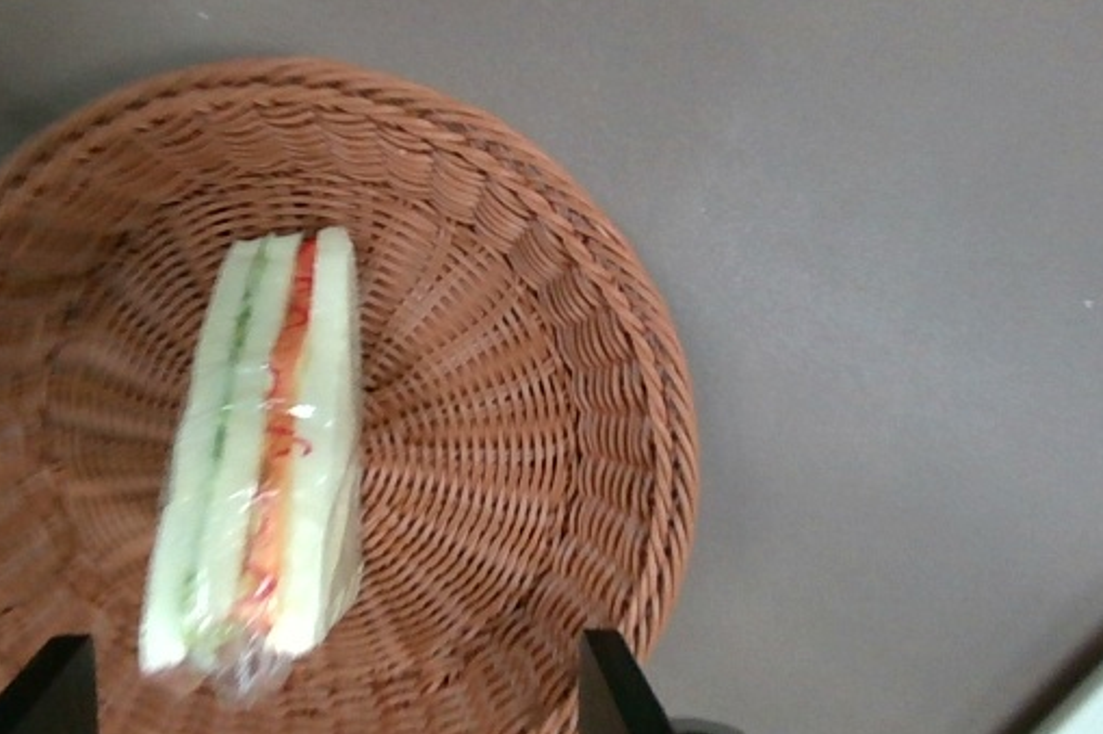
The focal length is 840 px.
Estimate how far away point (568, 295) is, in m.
0.304
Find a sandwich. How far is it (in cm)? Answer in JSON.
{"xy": [261, 451], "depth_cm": 25.4}
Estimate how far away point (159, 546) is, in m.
0.244
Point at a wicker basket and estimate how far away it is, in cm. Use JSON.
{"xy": [560, 347], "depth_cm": 33.1}
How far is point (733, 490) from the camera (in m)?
0.353
